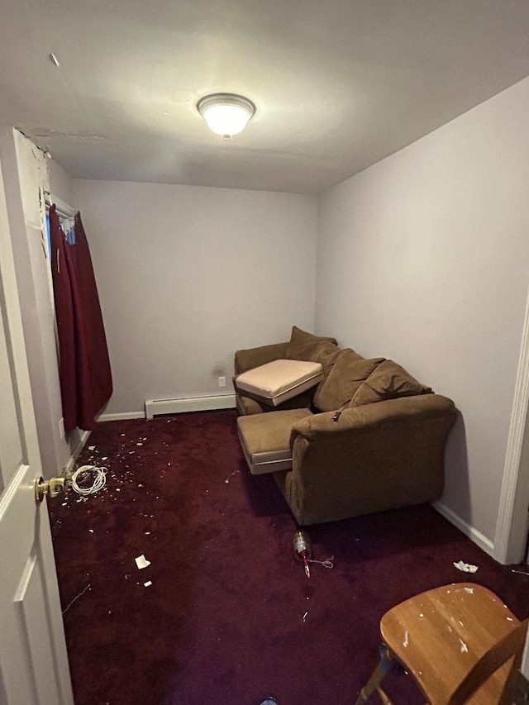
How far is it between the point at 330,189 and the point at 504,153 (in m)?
2.07

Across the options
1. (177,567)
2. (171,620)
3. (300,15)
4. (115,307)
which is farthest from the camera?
(115,307)

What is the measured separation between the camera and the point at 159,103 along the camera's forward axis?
188 cm

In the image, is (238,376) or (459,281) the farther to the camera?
(238,376)

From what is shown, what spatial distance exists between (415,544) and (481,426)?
0.74m

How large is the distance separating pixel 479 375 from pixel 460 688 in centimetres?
158

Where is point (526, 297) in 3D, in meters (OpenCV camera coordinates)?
(1.18, -0.25, 1.71)

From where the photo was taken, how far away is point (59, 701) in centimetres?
110

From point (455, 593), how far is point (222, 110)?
220cm

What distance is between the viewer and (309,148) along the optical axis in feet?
8.30

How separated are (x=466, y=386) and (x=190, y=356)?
2.67m

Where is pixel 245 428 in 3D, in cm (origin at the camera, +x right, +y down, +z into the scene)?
(-13, 52, 258)

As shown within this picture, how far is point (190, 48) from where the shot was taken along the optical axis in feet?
4.68

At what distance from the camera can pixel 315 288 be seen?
164 inches

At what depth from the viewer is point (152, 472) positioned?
9.45 feet

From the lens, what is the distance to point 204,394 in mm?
4078

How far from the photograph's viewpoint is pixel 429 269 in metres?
2.32

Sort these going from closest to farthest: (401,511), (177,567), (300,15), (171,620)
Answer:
(300,15), (171,620), (177,567), (401,511)

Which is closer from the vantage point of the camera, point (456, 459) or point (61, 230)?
point (456, 459)

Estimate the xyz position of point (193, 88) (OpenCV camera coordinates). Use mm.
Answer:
(-324, -1208, 1735)

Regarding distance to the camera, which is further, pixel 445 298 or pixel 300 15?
pixel 445 298

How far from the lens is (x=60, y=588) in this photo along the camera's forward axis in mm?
1817

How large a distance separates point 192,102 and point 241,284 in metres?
2.15
